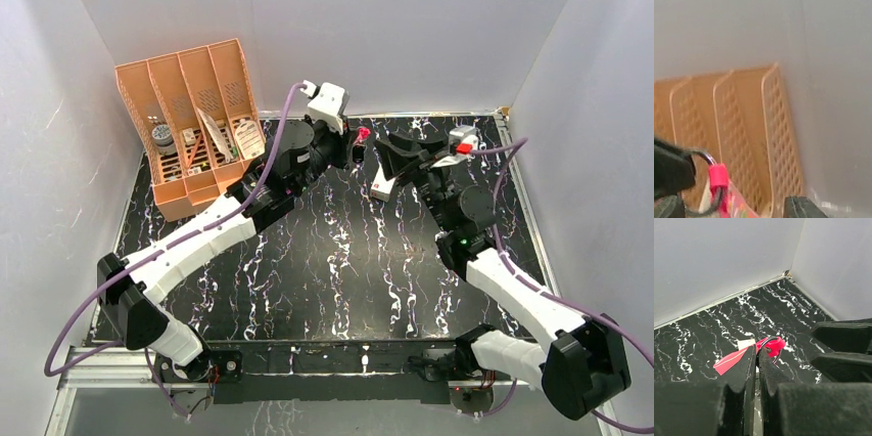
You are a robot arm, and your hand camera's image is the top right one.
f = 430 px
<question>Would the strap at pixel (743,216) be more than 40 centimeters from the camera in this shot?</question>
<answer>No</answer>
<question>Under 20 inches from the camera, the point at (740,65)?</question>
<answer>No</answer>
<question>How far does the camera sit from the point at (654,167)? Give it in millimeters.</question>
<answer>About 179 millimeters from the camera.</answer>
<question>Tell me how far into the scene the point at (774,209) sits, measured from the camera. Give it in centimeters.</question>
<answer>Looks like 65.0 centimeters.</answer>
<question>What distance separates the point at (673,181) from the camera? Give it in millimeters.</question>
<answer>It's about 182 millimeters away.</answer>
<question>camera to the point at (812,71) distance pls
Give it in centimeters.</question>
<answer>Maybe 68.9 centimeters.</answer>
